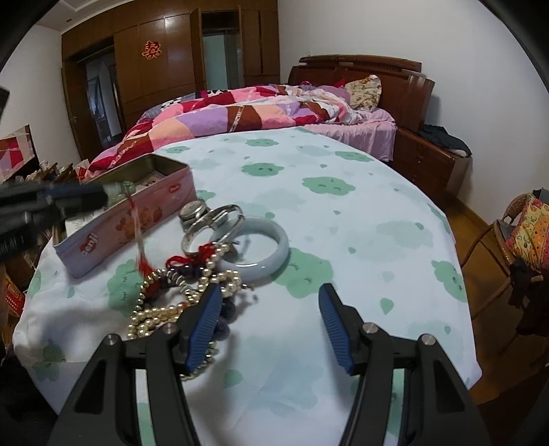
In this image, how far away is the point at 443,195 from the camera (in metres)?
1.04

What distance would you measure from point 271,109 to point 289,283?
115.2cm

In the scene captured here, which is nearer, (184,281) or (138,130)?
(184,281)

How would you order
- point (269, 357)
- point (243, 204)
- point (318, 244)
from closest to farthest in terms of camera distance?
point (269, 357) → point (318, 244) → point (243, 204)

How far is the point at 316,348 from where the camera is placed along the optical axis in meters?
0.12

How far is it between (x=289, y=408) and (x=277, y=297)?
0.08m

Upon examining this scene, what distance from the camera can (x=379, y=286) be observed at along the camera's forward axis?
14.6 cm

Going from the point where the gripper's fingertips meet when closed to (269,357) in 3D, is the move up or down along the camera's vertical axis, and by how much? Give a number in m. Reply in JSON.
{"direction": "down", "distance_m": 0.040}

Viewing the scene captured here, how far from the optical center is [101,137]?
2.93 meters

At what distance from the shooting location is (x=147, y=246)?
0.659 ft

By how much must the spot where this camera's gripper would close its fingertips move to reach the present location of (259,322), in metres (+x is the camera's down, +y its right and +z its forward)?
(0.025, -0.007, 0.007)

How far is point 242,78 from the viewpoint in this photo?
265.4 cm

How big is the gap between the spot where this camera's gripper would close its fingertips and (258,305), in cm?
2.7

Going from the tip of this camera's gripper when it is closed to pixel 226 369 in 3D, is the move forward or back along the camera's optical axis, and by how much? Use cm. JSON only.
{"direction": "back", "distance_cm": 2.0}

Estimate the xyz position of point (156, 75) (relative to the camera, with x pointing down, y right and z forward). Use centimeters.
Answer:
(-235.9, -166.4, 212.6)

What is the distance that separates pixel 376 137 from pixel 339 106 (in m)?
0.33

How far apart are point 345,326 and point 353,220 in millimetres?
159

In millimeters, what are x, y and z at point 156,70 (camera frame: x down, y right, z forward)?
(-2425, -1656, 2067)

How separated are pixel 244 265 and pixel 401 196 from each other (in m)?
0.22

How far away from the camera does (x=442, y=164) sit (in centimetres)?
94.8

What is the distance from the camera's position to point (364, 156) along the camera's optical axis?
0.34 m

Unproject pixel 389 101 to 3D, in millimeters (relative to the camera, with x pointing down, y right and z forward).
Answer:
(-1069, 979, 1238)

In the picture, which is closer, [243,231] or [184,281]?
[184,281]

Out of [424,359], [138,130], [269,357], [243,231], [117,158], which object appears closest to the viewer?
[424,359]

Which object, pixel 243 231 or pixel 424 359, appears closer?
pixel 424 359

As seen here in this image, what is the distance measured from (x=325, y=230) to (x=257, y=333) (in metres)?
0.12

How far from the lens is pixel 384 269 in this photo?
0.518ft
